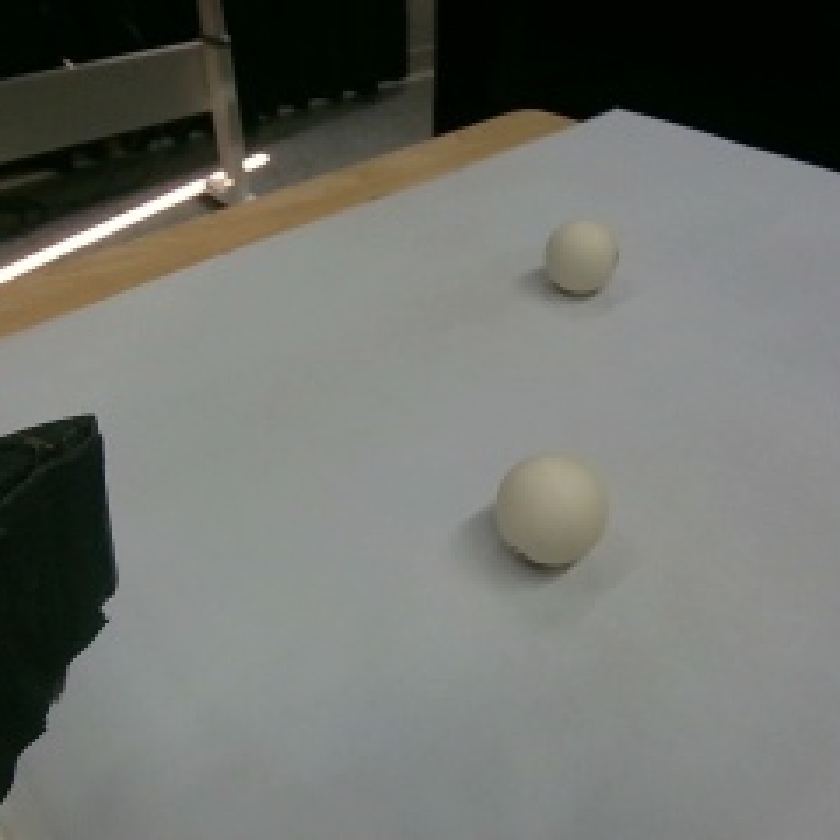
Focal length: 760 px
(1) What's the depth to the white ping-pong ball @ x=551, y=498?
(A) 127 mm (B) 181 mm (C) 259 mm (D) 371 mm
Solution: (C) 259 mm
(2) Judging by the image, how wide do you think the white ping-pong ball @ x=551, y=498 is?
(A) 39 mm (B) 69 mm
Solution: (A) 39 mm
